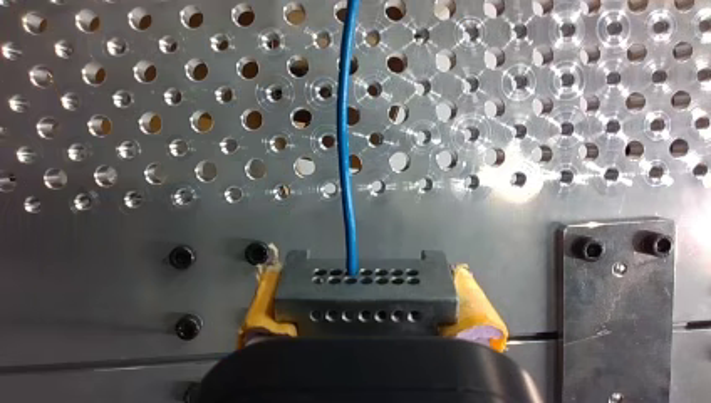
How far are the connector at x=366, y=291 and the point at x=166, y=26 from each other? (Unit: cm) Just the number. 14.7
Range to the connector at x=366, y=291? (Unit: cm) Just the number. 11.3
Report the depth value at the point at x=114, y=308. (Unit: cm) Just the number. 21.2
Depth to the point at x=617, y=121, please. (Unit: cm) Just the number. 21.4
